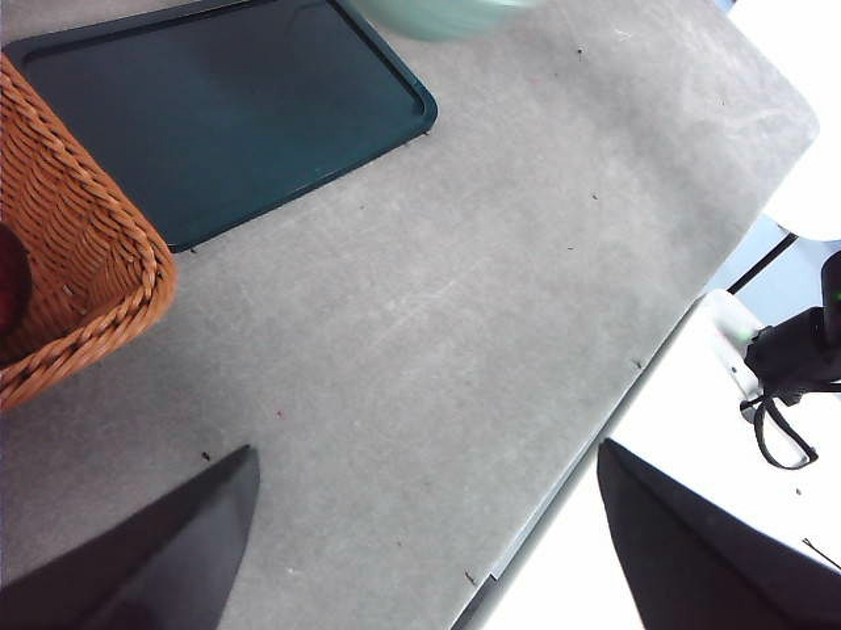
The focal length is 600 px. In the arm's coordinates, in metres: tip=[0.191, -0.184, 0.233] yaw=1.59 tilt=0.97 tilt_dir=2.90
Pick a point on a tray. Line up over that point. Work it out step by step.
Tray: pixel (224, 104)
Going straight down, the gripper lands at: (276, 598)
Offset right in the picture ≈ -0.079 m
Offset up in the picture ≈ 0.300 m
Picture right, in the arm's axes = (cos(yaw), sin(yaw)) = (cos(1.59), sin(1.59)) = (-0.019, 1.000)
Picture up, in the arm's axes = (-sin(yaw), cos(yaw)) = (-1.000, -0.019)
Move = offset right × picture right + offset up × picture up = -0.079 × (-0.019, 1.000) + 0.300 × (-1.000, -0.019) = (-0.298, -0.085) m
Goal = tip + move = (0.191, -0.184) + (-0.298, -0.085) = (-0.107, -0.269) m
Length of the move = √((-0.298)² + (-0.085)²) = 0.310 m
Lined up already (within 0.02 m)? 0.310 ≥ 0.02, so no
